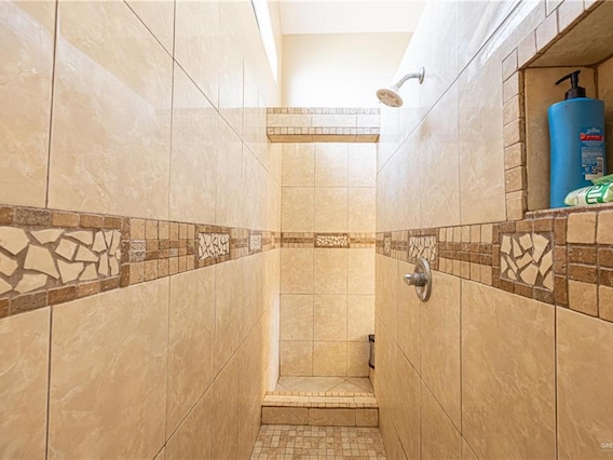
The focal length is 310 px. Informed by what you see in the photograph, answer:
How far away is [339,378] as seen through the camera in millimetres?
2527

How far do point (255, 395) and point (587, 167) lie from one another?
1.70m

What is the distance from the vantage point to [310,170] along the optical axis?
2.63 m

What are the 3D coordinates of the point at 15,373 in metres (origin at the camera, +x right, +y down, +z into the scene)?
(-0.30, 0.15, 0.34)

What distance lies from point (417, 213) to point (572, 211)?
73 cm

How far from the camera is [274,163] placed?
224cm

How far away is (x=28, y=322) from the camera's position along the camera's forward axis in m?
0.35

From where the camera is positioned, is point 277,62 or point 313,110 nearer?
point 313,110

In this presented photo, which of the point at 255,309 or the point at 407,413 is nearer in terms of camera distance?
the point at 407,413

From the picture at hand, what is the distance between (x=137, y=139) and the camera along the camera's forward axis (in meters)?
0.56

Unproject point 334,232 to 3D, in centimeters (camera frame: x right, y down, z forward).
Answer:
(23, 2, 260)

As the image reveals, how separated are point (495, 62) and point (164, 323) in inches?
34.5

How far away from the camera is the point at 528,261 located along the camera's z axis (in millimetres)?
535

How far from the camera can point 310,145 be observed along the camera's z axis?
2.64 meters

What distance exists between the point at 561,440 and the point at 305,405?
5.53 feet

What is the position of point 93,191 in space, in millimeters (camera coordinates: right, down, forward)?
(-298, -54, 451)

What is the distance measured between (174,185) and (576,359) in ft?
2.51

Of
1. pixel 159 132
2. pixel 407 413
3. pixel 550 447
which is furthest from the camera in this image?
pixel 407 413

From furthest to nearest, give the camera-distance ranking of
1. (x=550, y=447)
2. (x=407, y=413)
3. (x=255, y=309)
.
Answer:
1. (x=255, y=309)
2. (x=407, y=413)
3. (x=550, y=447)

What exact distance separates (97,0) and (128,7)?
85 millimetres

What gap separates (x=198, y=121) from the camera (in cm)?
81

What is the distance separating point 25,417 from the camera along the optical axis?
0.35 meters
